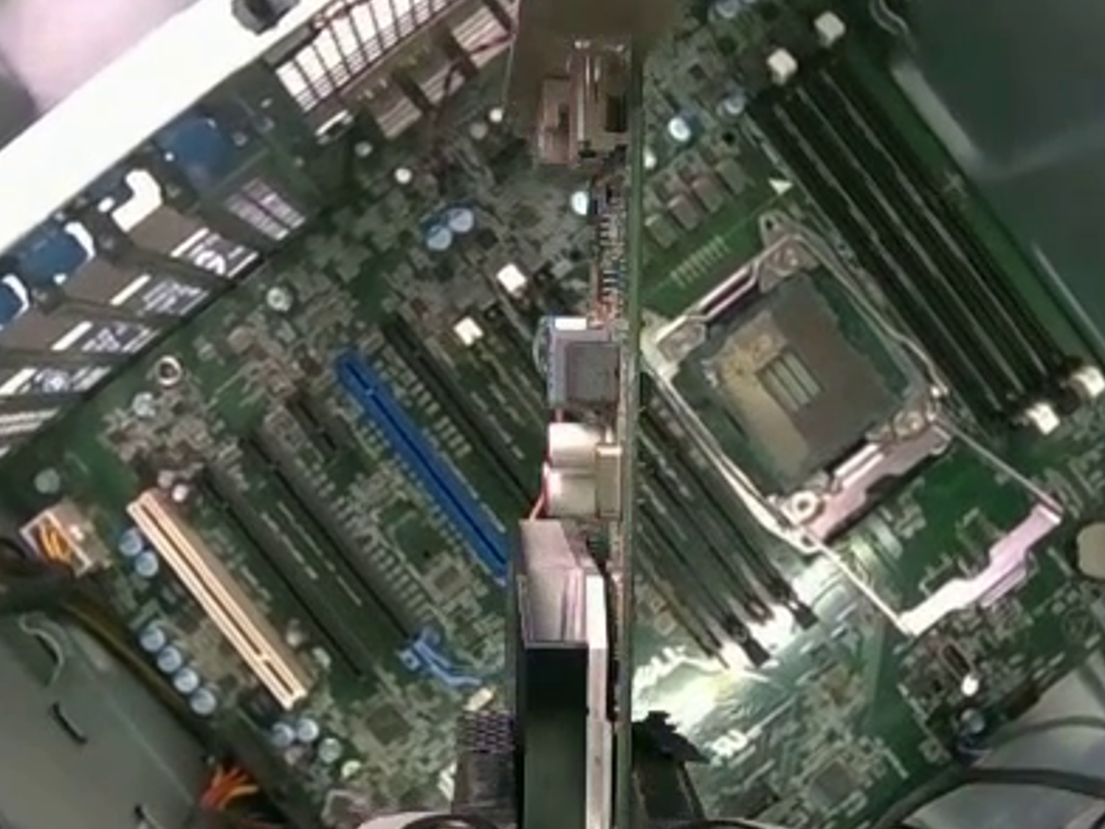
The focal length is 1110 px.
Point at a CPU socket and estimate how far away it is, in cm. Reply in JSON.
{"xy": [804, 393], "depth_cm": 38.2}
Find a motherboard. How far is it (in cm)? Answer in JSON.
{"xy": [903, 500], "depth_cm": 38.5}
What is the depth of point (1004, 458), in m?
0.384
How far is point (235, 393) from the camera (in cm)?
37.8
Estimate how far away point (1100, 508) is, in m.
0.388
